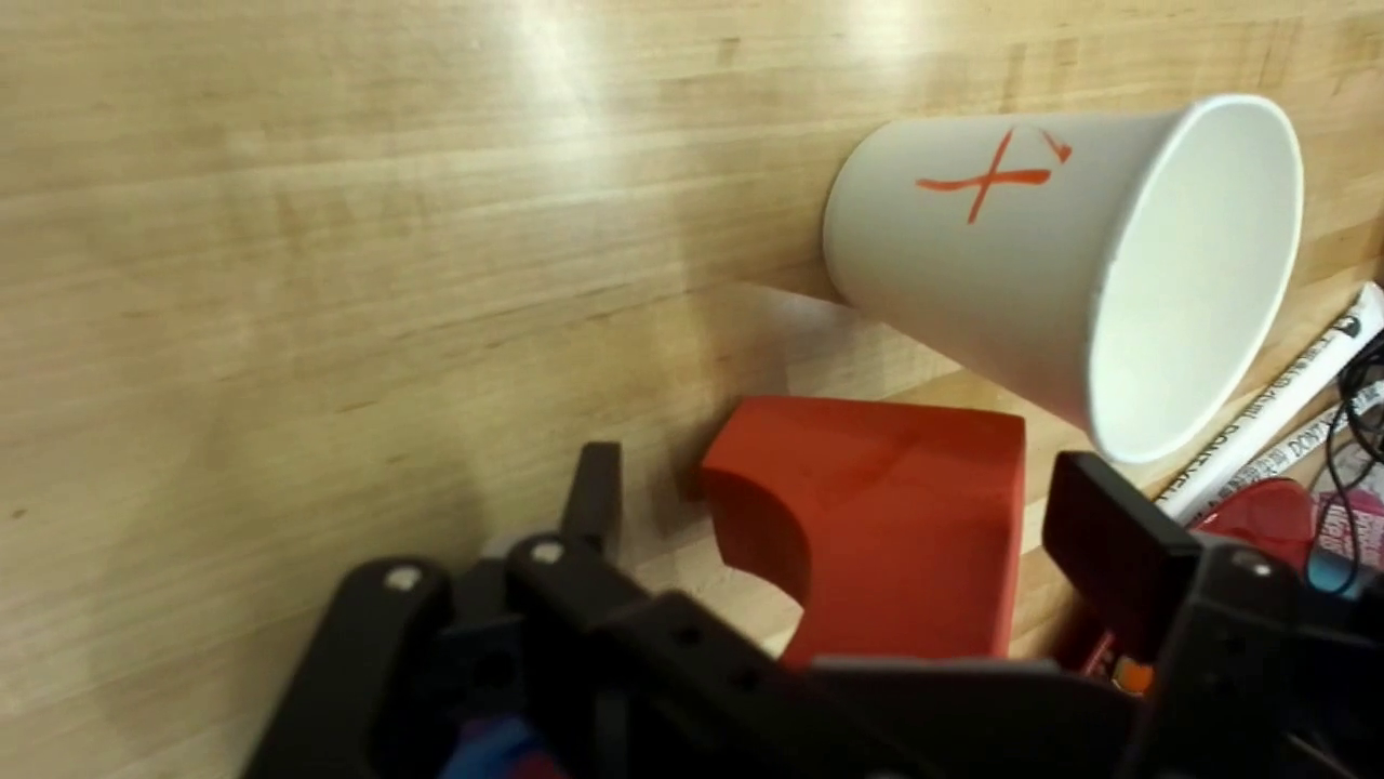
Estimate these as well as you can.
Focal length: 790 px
In reality, the cup is 68 millimetres wide.
The estimated depth of the block from the camera is 168 millimetres.
Between the cup at x=995, y=239 and the block at x=909, y=520, the distance is 63 millimetres.
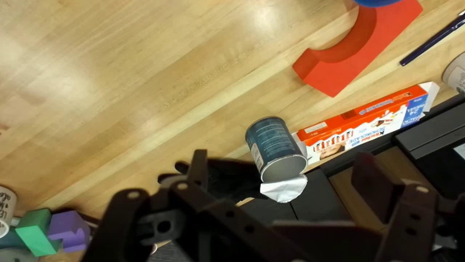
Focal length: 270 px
The estimated depth of the blue-grey can from the camera is 405 millimetres.
Between the peeled foil lid at x=285, y=187 and the blue-grey can at x=272, y=141, the distance is 81 millimetres.
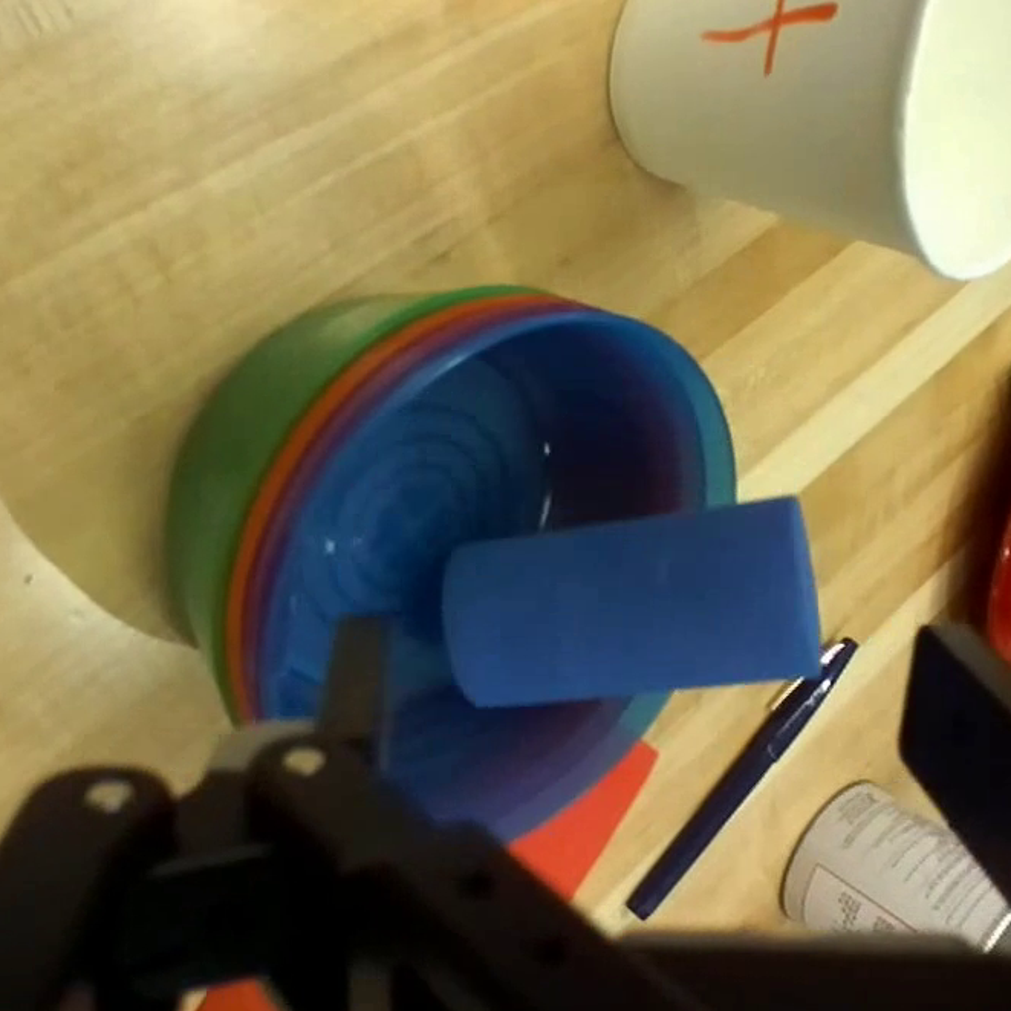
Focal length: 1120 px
The estimated depth of the blue block from the camera is 225 millimetres.
Between the blue bowl at x=407, y=490 and the blue block at x=629, y=603, the distance is 57 millimetres.
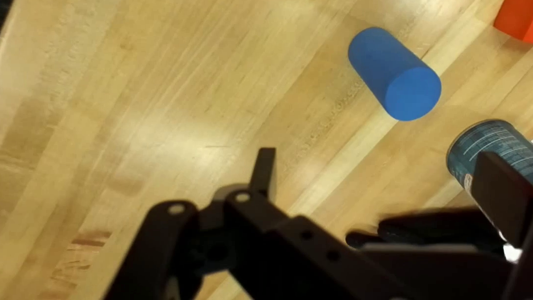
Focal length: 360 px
The estimated depth of the blue cylinder from the camera is 216 millimetres.
Between the blue-gray can at x=512, y=147 and the wooden table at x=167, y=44, the distance is 289 millimetres.
